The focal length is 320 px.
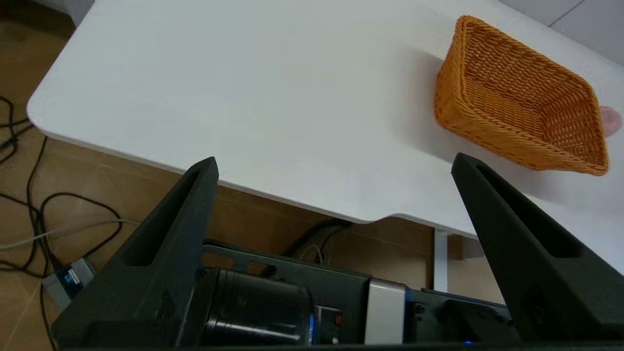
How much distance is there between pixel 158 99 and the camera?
0.36 meters

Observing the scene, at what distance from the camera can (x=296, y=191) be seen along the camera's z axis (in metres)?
0.39

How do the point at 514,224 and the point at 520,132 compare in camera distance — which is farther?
the point at 520,132

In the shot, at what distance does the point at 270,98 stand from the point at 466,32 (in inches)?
12.77

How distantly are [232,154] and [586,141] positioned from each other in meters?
0.56

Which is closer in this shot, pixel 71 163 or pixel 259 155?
pixel 259 155

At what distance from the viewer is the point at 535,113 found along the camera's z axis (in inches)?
23.15

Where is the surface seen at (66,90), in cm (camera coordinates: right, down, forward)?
(-26.3, -9.4, 32.7)

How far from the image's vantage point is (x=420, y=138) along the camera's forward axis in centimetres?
48.3

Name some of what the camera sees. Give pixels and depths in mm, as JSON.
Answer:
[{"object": "orange-brown wicker basket", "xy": [519, 97], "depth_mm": 571}]

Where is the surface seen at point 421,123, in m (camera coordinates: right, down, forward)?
(0.164, -0.088, 0.494)

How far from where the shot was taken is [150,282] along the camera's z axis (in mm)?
68

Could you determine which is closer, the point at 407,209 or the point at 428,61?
the point at 407,209

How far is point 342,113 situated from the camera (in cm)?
44.5

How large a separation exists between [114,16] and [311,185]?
0.31 m

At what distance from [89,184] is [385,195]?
40.00 inches

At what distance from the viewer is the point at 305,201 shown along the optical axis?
1.266ft

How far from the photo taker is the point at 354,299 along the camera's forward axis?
0.37 meters
